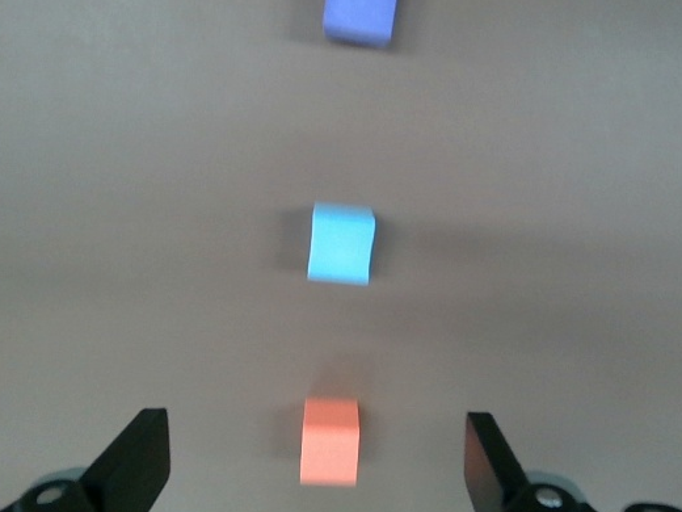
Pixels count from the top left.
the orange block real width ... 6.2 centimetres
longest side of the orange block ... 9.1 centimetres
